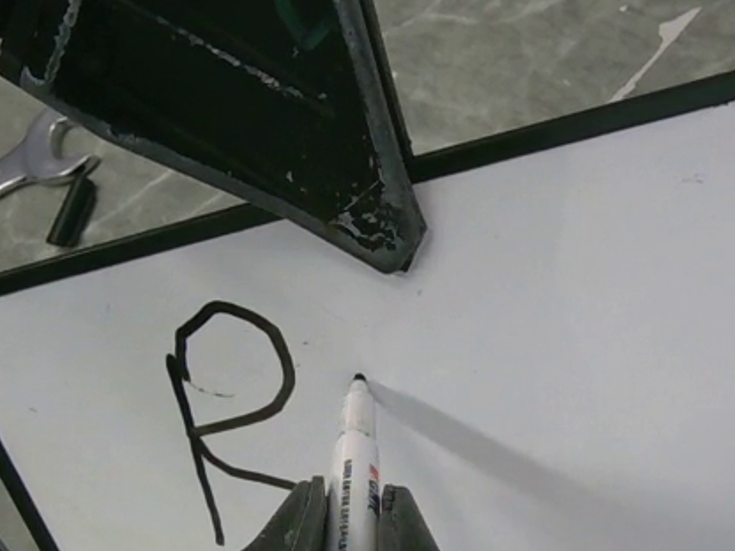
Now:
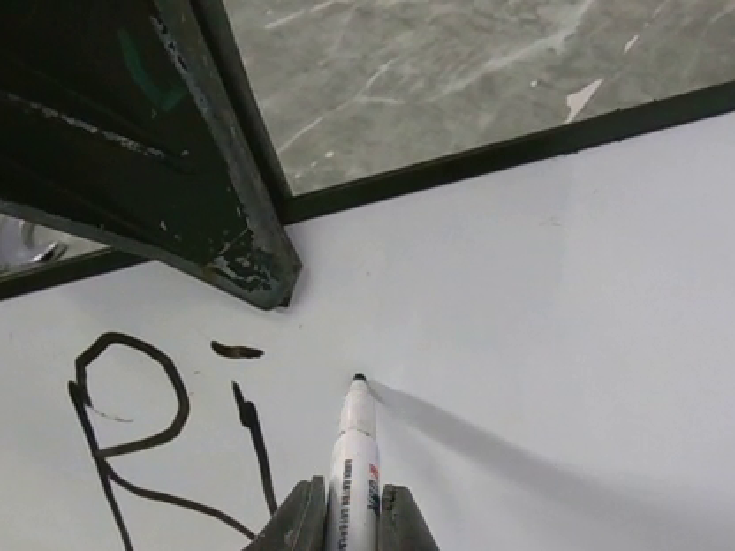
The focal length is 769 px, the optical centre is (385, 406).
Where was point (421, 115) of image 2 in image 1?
[496, 37]
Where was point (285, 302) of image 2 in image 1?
moved
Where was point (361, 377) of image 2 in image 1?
moved
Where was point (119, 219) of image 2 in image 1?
moved
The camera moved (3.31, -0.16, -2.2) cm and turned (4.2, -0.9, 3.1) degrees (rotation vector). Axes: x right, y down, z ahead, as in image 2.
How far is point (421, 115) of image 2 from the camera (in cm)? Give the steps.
Match in image 1: (496, 37)
Lens distortion: small
Corrected for the turn = (496, 37) rotated by (-4.2, 0.9, -3.1) degrees = (487, 98)
Parallax in x = 487 - 421 = 66 px
Pixels from centre = 487 - 385 = 102 px
Depth = (focal length * move right - pixels from centre * move ahead) / parallax = (769 * 3.31 - 102 * (-2.2)) / 66 = (2545.39 - (-224.4)) / 66 = 2769.79 / 66 = 42.0 cm
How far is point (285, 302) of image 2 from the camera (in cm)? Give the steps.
Match in image 1: it moved, so can't triangulate
Estimated depth: about 18.4 cm
